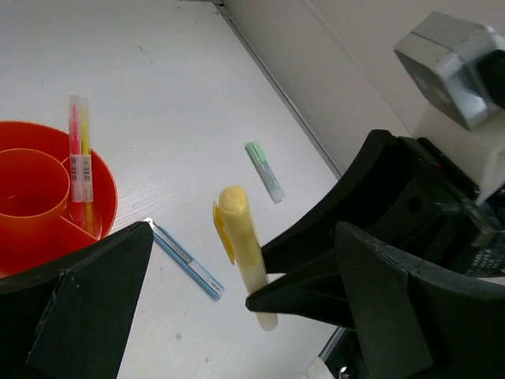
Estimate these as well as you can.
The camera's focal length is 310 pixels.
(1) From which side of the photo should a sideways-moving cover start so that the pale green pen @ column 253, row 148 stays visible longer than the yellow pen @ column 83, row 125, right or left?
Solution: left
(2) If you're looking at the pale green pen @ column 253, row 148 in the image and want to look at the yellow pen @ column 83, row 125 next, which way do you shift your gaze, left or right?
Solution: left
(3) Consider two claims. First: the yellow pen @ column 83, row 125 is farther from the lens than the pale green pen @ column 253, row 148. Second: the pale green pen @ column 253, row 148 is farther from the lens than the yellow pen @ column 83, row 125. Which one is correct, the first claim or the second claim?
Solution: the second claim
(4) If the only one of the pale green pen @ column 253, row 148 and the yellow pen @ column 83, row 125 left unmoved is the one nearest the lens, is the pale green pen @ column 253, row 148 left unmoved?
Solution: no
